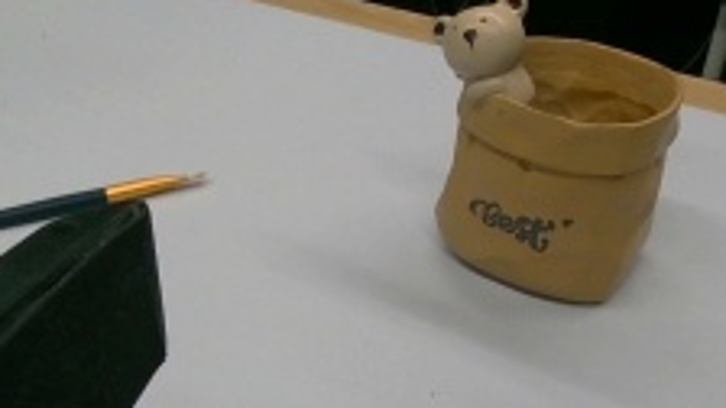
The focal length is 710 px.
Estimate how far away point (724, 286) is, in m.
0.275
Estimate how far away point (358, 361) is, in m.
0.238
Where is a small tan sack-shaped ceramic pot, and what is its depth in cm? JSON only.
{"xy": [552, 186], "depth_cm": 23.5}
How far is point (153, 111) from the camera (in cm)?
38.7
